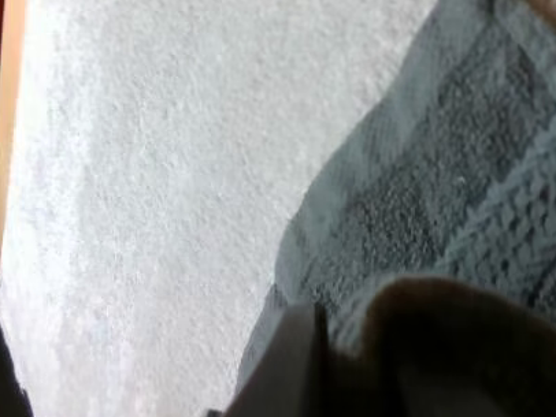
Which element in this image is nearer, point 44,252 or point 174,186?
point 174,186

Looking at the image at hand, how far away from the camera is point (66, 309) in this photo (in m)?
0.595

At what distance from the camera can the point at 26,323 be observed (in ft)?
2.336

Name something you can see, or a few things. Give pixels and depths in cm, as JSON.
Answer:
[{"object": "towel", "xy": [529, 179], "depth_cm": 17.4}]

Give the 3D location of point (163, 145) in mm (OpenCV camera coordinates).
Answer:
(-54, -30, 395)

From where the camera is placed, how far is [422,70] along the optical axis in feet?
0.692

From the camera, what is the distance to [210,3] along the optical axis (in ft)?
1.077

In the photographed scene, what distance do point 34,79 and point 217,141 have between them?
0.885ft

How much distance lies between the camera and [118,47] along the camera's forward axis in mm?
425

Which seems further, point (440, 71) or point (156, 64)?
point (156, 64)

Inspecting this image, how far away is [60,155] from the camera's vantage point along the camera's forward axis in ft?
1.790

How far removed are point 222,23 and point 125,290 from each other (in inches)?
8.10

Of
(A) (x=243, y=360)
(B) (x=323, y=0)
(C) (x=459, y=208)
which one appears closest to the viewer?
(C) (x=459, y=208)

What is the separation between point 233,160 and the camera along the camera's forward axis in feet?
1.095

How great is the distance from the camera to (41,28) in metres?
0.535

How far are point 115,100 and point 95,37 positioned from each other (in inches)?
1.52

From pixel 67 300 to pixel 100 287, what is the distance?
7.9 cm

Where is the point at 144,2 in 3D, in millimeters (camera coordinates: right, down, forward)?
(-61, -95, 385)
